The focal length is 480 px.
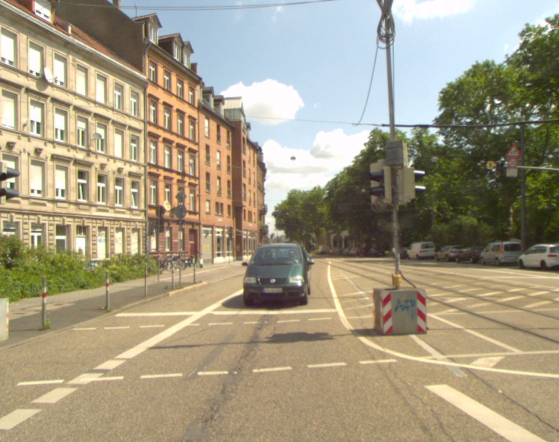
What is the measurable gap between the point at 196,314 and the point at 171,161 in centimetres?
3097

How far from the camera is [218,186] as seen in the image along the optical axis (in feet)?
166

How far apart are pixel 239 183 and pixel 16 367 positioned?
4901 centimetres

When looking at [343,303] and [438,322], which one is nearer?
[438,322]

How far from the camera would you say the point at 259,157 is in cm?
6853

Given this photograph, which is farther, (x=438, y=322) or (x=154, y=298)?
(x=154, y=298)

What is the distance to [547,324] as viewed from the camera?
9.56m

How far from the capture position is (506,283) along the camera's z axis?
18845 mm

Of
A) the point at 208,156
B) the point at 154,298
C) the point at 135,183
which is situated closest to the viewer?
the point at 154,298

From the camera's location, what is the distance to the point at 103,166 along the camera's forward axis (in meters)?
32.8

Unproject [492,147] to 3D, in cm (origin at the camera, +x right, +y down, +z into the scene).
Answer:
(2106, -715, 4874)

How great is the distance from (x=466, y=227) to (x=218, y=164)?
31.6 meters

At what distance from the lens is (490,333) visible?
27.9 feet

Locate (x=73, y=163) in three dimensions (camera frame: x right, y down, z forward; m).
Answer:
(-13.05, -3.61, 30.18)

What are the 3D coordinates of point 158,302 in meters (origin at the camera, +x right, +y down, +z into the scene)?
(-3.88, 2.62, 15.03)

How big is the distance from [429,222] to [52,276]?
206ft

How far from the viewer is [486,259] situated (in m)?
37.3

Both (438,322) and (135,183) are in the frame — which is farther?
(135,183)

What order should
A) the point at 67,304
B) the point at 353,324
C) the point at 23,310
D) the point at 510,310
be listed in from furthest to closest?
the point at 67,304
the point at 23,310
the point at 510,310
the point at 353,324

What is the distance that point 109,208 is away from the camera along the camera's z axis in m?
33.2

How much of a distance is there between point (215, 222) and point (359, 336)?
41.8 meters

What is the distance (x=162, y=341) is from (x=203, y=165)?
39183 mm

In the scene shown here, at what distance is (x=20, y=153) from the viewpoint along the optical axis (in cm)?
2647
